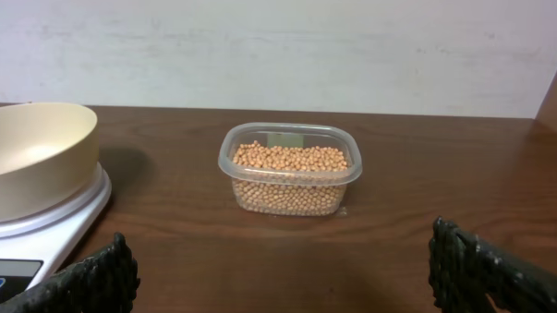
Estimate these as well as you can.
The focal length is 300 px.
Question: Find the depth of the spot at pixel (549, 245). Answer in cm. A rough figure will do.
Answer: 33 centimeters

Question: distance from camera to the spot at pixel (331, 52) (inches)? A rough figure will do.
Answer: 22 inches

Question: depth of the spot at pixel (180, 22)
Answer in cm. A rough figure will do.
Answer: 53 centimeters

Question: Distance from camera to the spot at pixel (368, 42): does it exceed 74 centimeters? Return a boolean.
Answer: false

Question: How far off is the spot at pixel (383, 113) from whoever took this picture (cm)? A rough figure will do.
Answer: 62 centimeters

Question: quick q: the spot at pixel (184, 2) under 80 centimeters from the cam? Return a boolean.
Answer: true

